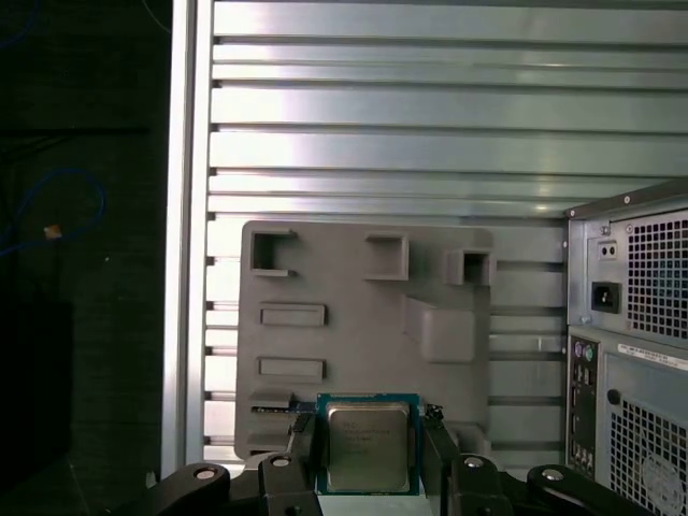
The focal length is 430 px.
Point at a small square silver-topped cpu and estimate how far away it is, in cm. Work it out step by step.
Pixel: (369, 432)
Endpoints: (369, 402), (369, 491)
Span in the image = 491 − 402 = 89 px
Physical span ≈ 3.2 cm
Distance from the camera = focal length × physical span / span in the image = 430 × 3.2 / 89 = 15.5 cm
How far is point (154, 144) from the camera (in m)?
1.237
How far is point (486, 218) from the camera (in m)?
0.379
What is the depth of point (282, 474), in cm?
10.3
